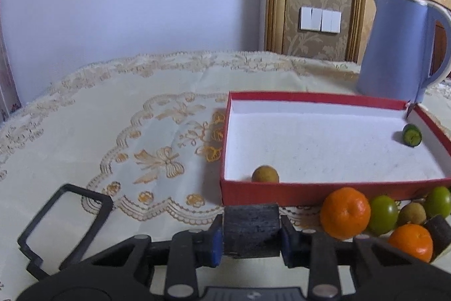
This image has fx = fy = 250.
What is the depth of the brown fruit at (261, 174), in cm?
23.1
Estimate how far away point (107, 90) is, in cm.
45.0
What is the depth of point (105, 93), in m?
0.44
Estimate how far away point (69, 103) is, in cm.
41.1
